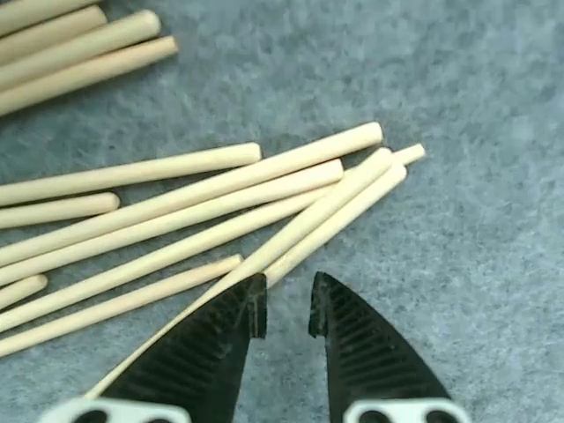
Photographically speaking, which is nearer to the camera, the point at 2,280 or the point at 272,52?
the point at 272,52

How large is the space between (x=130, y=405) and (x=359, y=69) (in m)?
0.091

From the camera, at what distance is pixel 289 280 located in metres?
0.129

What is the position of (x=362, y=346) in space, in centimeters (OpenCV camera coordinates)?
(1.6, 3.1, 9.3)

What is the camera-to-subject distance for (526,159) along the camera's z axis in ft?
0.365

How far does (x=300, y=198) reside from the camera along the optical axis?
0.369ft

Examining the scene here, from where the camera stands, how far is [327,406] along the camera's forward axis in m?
0.148

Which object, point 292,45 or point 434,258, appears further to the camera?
point 434,258

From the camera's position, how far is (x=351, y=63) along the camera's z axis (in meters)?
0.102

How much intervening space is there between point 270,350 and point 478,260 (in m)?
0.076

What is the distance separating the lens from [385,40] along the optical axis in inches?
3.92

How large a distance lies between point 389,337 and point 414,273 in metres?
0.036

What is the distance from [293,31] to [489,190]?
7.0 centimetres

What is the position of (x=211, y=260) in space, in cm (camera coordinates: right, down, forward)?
(-2.6, 1.6, 12.7)

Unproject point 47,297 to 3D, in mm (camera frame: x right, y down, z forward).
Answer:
(-81, 28, 131)

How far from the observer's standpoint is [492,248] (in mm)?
122

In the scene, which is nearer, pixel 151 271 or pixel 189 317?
pixel 189 317

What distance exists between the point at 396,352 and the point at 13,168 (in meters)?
0.117

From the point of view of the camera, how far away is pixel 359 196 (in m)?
0.111

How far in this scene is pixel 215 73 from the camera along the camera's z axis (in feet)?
0.342
